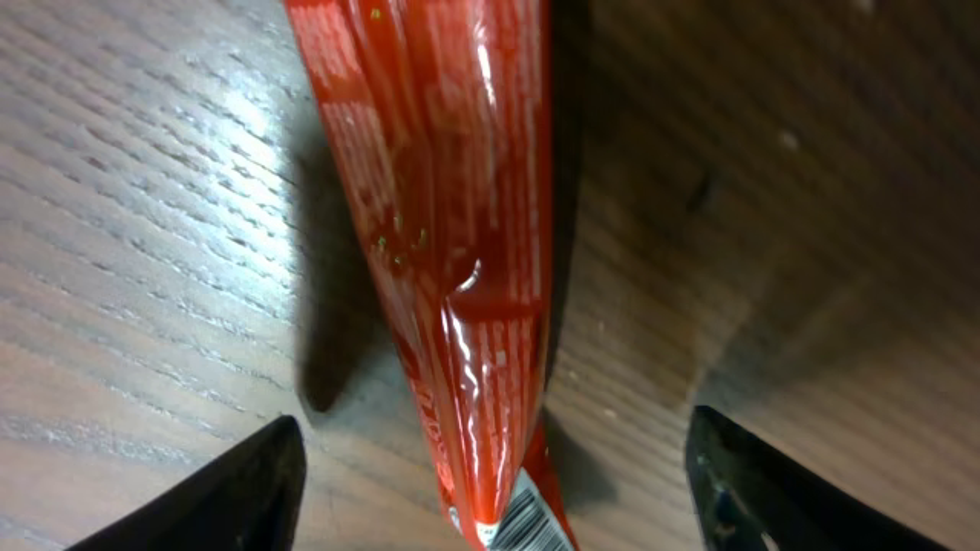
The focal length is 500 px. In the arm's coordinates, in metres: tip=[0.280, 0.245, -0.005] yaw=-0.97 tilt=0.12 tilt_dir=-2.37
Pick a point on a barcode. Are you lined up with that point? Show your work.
Barcode: at (522, 528)
Going straight down, the gripper lands at: (484, 455)
Gap right in the picture ≈ 0.007 m
Gap up in the picture ≈ -0.011 m
Picture right, in the arm's axes = (cos(yaw), sin(yaw)) = (cos(-0.97), sin(-0.97)) = (0.565, -0.825)
Picture up, in the arm's axes = (-sin(yaw), cos(yaw)) = (0.825, 0.565)
Move = gap right · picture right + gap up · picture up = 0.007 · (0.565, -0.825) + (-0.011) · (0.825, 0.565) = (-0.005, -0.012) m
Target = tip + move = (0.280, 0.245) + (-0.005, -0.012) = (0.275, 0.233) m
Length of the move = √((-0.005)² + (-0.012)²) = 0.013 m
Lined up (within 0.02 m)? 0.013 < 0.02, so yes
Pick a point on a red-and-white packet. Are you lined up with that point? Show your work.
Red-and-white packet: at (426, 68)
Going straight down, the gripper lands at: (484, 455)
Gap right in the picture ≈ -0.007 m
Gap up in the picture ≈ 0.070 m
Picture right, in the arm's axes = (cos(yaw), sin(yaw)) = (cos(-0.97), sin(-0.97)) = (0.565, -0.825)
Picture up, in the arm's axes = (-sin(yaw), cos(yaw)) = (0.825, 0.565)
Move = gap right · picture right + gap up · picture up = -0.007 · (0.565, -0.825) + 0.070 · (0.825, 0.565) = (0.054, 0.045) m
Target = tip + move = (0.280, 0.245) + (0.054, 0.045) = (0.334, 0.290) m
Length of the move = √(0.054² + 0.045²) = 0.070 m
Lined up (within 0.02 m)? 0.070 ≥ 0.02, so no
